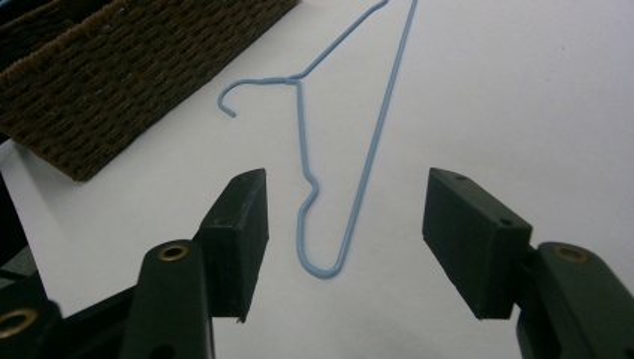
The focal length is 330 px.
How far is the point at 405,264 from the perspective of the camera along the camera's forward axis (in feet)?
0.642

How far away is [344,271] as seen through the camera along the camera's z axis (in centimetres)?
20.5

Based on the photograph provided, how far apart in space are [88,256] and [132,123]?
154 millimetres

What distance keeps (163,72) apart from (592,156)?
1.303 ft

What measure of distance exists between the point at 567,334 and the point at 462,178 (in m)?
0.050

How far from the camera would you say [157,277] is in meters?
0.060

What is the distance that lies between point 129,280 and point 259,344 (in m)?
0.133

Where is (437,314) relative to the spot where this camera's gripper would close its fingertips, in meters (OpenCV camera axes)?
(0.056, 0.067, 0.062)

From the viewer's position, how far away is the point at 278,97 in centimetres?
33.9

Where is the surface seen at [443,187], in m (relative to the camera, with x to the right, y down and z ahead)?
(0.036, 0.002, 0.092)

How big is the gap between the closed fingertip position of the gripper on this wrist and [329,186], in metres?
0.137

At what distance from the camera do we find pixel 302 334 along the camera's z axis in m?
0.191

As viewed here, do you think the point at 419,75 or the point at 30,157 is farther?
the point at 30,157

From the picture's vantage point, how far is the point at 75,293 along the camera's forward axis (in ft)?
0.883

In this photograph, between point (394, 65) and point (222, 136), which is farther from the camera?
point (222, 136)

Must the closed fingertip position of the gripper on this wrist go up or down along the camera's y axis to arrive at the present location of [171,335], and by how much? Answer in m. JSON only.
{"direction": "down", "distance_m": 0.017}

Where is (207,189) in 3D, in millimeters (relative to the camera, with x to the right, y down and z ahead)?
(-99, 9, 293)

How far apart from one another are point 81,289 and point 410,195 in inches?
10.93

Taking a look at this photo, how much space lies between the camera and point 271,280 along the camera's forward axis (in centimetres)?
21.8

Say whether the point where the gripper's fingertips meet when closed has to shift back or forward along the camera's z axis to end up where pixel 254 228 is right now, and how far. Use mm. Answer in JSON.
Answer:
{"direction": "back", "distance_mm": 28}

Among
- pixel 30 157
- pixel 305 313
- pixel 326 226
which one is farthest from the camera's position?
pixel 30 157

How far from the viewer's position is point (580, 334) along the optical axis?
49mm

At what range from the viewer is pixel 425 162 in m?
0.234

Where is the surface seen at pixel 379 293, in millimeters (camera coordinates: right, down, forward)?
(37, 67, 190)

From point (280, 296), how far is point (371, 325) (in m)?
0.061

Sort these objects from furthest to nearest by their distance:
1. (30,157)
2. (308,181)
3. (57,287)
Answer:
(30,157) > (57,287) > (308,181)

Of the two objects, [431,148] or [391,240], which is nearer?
[391,240]
